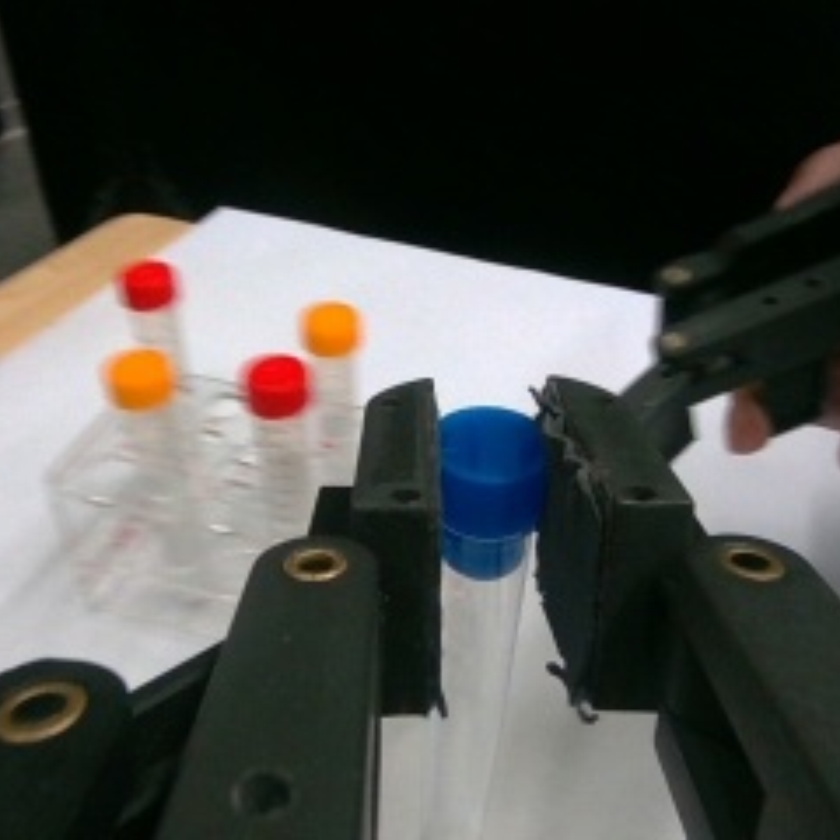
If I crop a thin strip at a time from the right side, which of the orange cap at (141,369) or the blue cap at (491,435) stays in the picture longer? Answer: the orange cap
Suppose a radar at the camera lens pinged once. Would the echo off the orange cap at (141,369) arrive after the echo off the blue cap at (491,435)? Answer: yes
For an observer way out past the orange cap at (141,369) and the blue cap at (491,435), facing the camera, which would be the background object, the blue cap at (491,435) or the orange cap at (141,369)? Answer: the blue cap
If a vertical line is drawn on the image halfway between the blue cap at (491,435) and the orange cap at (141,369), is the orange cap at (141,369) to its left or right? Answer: left
